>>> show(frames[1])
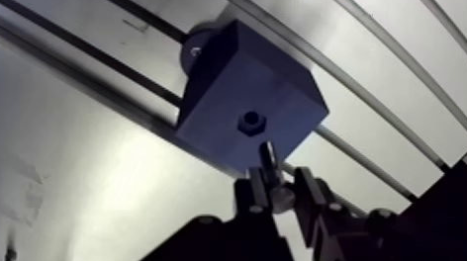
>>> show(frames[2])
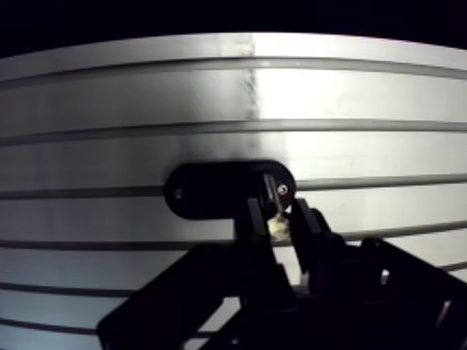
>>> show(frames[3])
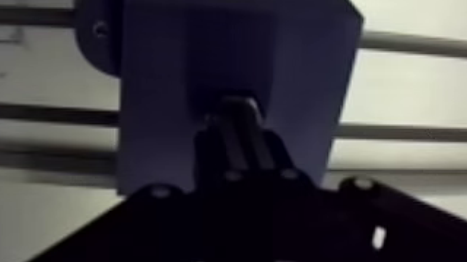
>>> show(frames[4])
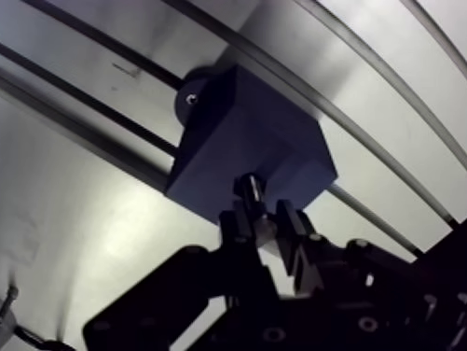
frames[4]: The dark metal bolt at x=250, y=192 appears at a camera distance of 19.3 centimetres.
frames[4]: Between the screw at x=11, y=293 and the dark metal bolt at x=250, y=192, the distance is 38.5 centimetres.
